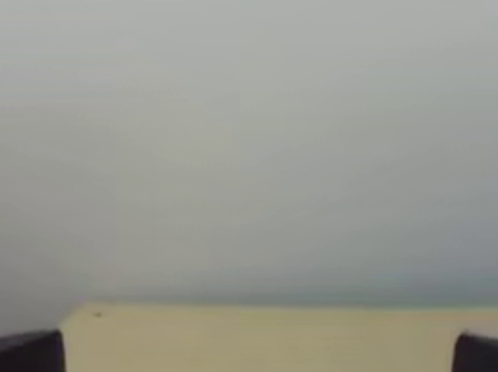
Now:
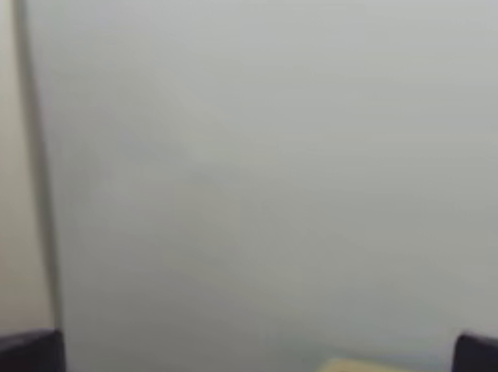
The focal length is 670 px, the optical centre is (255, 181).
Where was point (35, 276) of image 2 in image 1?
out of view
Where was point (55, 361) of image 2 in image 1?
on the gripper
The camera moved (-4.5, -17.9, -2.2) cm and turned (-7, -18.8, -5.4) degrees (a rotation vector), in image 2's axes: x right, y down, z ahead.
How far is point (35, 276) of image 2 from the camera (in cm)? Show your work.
Same point in image 1: out of view, so can't triangulate
Estimated depth ≈ 85.0 cm
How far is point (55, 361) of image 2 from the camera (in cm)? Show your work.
Same point in image 1: it moves with the camera, so can't triangulate
Estimated depth ≈ 10.3 cm
